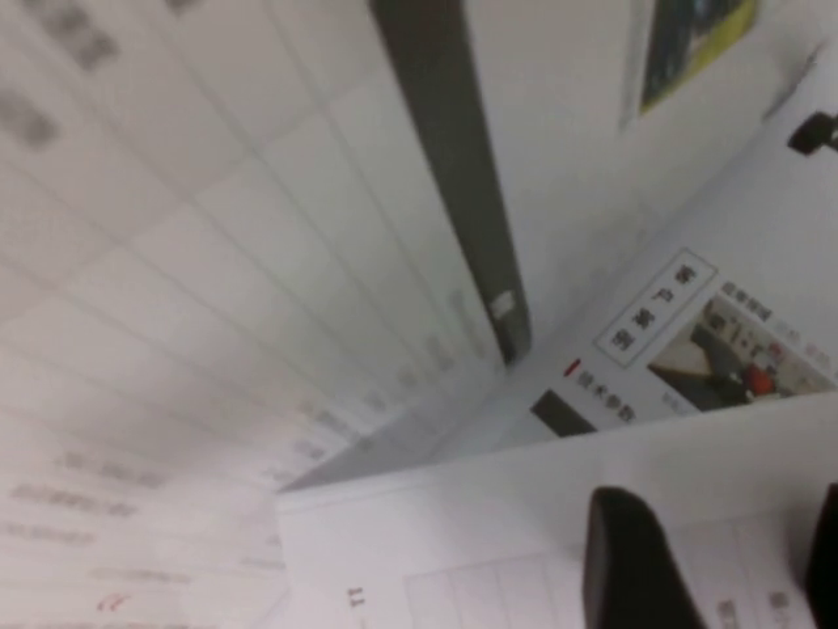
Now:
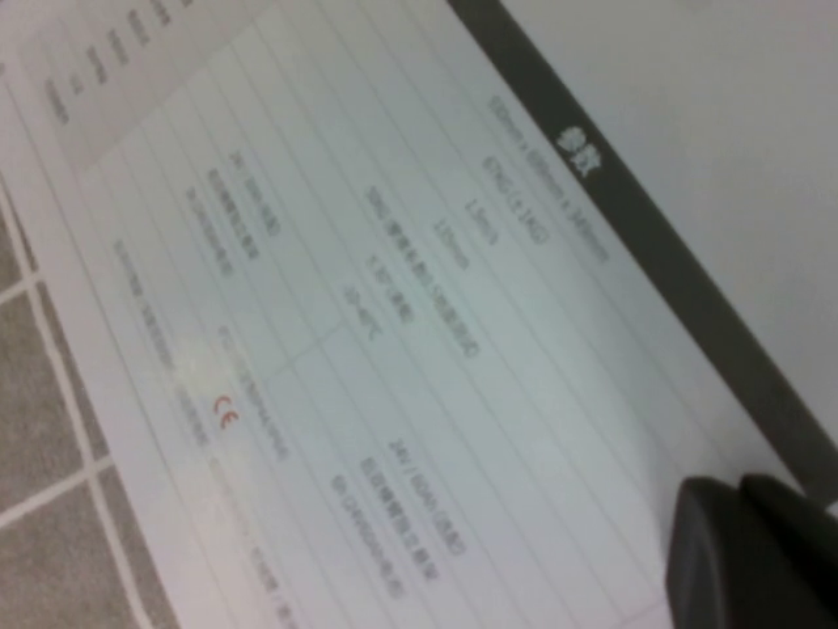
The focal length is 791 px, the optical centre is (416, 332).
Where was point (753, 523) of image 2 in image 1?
on the gripper
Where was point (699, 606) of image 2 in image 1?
on the gripper
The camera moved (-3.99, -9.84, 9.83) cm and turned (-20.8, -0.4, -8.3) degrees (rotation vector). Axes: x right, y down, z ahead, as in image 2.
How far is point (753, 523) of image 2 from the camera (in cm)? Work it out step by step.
In image 1: it moves with the camera, so can't triangulate
Estimated depth ≈ 10.2 cm
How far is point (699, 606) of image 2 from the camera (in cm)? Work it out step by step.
In image 1: it moves with the camera, so can't triangulate
Estimated depth ≈ 10.4 cm
